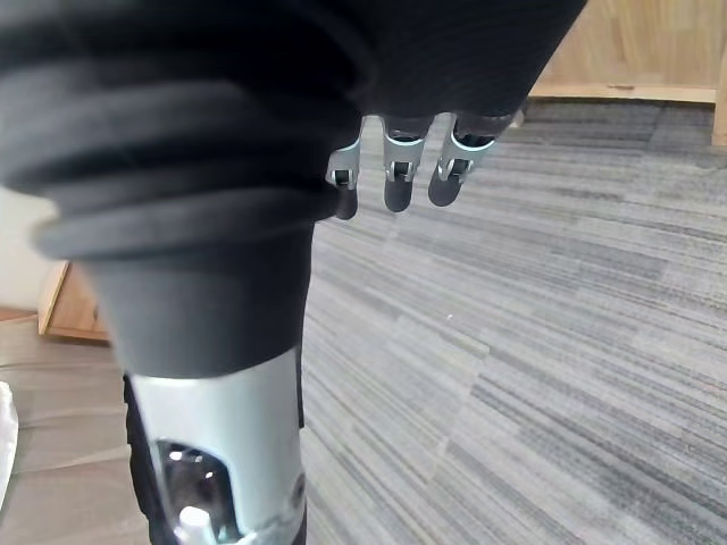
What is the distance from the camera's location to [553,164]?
66.1cm

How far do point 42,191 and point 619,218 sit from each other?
71.4cm

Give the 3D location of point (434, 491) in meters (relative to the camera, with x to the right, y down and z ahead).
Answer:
(0.161, 0.410, 0.683)

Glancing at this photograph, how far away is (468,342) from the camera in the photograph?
0.701 m

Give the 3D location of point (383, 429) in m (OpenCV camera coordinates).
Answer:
(0.070, 0.336, 0.796)

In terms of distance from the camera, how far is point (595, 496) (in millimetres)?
511

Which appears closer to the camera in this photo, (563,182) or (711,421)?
(711,421)

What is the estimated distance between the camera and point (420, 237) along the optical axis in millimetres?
845

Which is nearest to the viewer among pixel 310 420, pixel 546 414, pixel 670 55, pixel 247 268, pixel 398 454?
pixel 247 268

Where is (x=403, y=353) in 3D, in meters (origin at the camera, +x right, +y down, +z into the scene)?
(0.118, 0.161, 0.803)

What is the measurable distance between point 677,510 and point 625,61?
61.2 centimetres

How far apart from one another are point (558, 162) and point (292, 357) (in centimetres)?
75.4

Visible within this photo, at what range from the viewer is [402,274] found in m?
0.857

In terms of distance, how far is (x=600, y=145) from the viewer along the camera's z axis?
60.9 cm

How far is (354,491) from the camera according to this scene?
81.4cm

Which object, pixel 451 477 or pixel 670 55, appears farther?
pixel 451 477

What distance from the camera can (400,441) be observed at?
2.495ft

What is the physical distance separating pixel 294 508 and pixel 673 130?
75.7cm

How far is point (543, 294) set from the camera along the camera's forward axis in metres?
0.623

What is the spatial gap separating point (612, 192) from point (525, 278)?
0.644ft

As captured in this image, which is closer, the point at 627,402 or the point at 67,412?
the point at 627,402

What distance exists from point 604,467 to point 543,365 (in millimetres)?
166

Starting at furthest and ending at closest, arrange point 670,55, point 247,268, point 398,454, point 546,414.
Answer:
point 398,454, point 546,414, point 670,55, point 247,268
